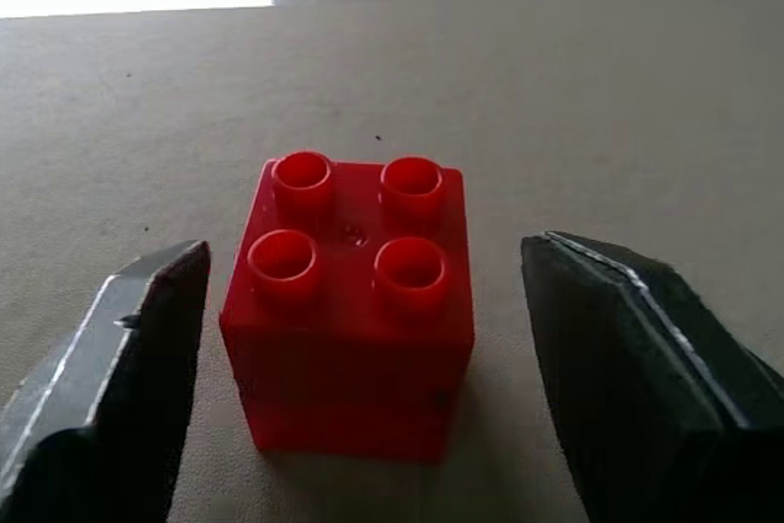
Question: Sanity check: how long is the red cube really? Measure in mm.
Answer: The true length of the red cube, not its pixel size, is 49 millimeters.

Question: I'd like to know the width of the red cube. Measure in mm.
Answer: The red cube measures 34 millimeters across.

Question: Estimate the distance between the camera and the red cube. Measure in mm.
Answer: The range from the camera to the red cube is 79 millimeters.

